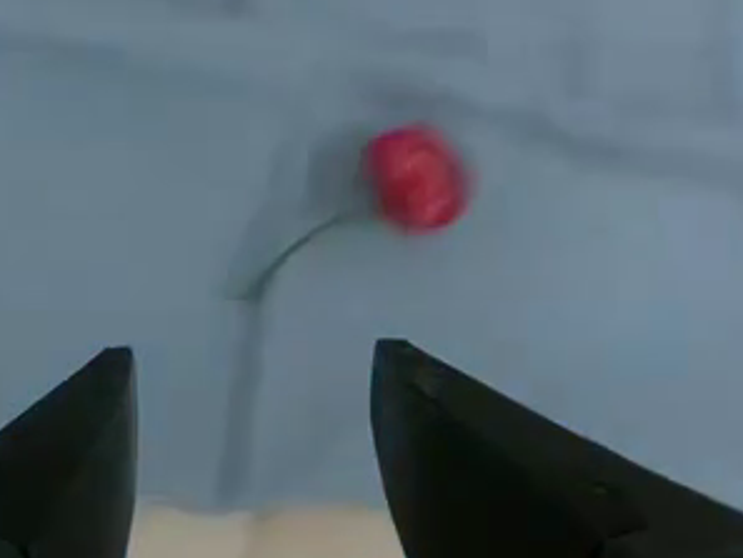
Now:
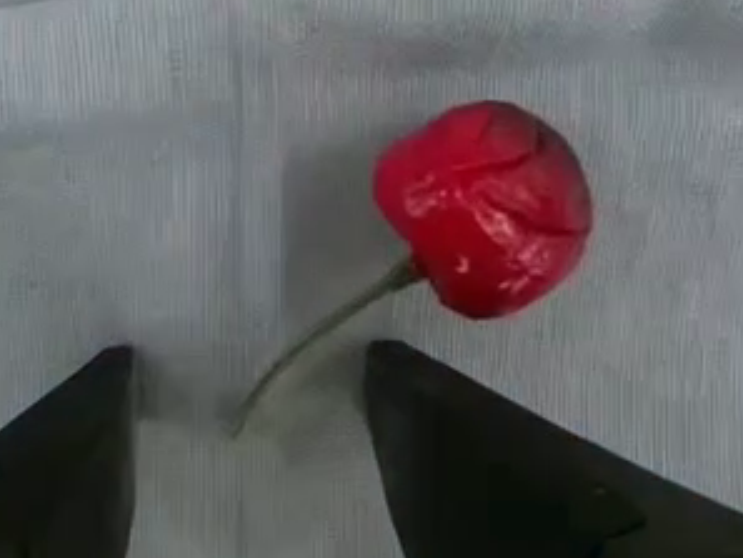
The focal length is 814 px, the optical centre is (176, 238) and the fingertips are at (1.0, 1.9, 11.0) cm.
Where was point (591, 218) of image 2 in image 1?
[471, 195]
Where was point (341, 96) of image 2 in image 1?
[352, 112]
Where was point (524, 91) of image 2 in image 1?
[443, 128]
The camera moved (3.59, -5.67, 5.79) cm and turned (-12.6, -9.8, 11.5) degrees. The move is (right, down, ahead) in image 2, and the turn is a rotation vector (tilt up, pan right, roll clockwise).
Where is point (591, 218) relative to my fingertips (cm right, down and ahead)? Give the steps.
Match in image 1: (471, 195)
Lens distortion: small
With the camera's turn undone = (471, 195) rotated by (12.6, 9.8, -11.5) degrees = (623, -83)
Shift in y = -83 - 218 = -301 px
Pixels from centre = -83 - 238 = -321 px
Depth = (focal length × move down - pixels from centre × move ahead) / shift = (814 × (-5.67) - (-321) × 5.79) / (-301) = (-4615.38 - (-1858.59)) / (-301) = -2756.79 / (-301) = 9.2 cm
Right of the camera = (x - centre x) × depth / focal length = (591 - 176) × 9.2 / 814 = 4.7 cm
Down from the camera = (y - centre y) × depth / focal length = (218 - 238) × 9.2 / 814 = -0.2 cm
Offset = (right, down, depth) - fingertips = (4.7, -0.2, 9.2) - (1.0, 1.9, 11.0) = (3.7, -2.1, -1.8) cm
Between the fingers? no
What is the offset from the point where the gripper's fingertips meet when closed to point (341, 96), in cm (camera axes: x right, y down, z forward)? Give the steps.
Match in image 1: (352, 112)
Lens distortion: small
With the camera's turn undone = (352, 112) rotated by (12.6, 9.8, -11.5) degrees = (470, -145)
Shift in y = -145 - 96 = -241 px
Pixels from centre = -145 - 238 = -383 px
Depth = (focal length × move down - pixels from centre × move ahead) / shift = (814 × (-5.67) - (-383) × 5.79) / (-241) = (-4615.38 - (-2217.57)) / (-241) = -2397.81 / (-241) = 9.9 cm
Right of the camera = (x - centre x) × depth / focal length = (341 - 176) × 9.9 / 814 = 2.0 cm
Down from the camera = (y - centre y) × depth / focal length = (96 - 238) × 9.9 / 814 = -1.7 cm
Offset = (right, down, depth) - fingertips = (2.0, -1.7, 9.9) - (1.0, 1.9, 11.0) = (1.0, -3.6, -1.1) cm
Between the fingers? no
